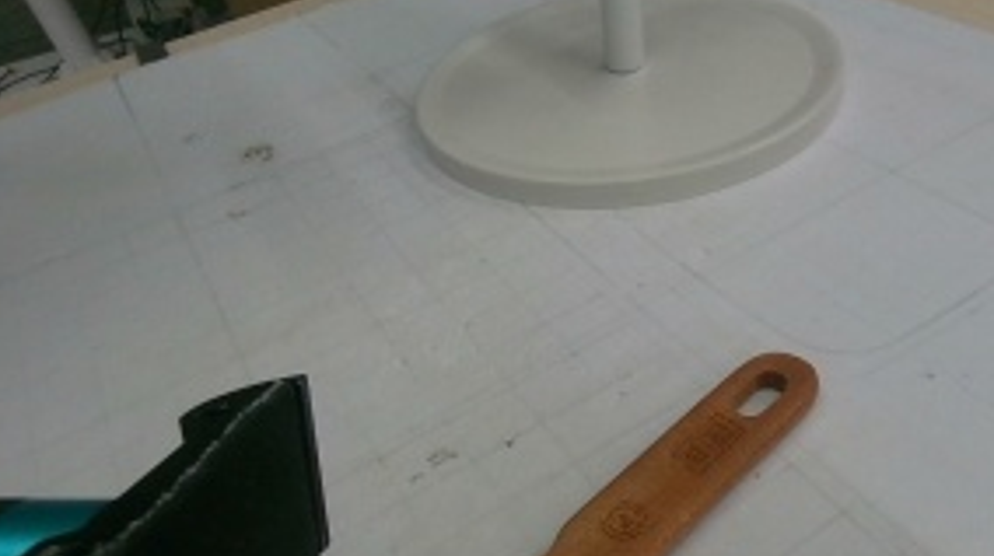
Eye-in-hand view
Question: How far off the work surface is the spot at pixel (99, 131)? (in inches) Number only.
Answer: 0.0

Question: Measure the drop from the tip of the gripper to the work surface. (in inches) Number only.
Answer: 3.6

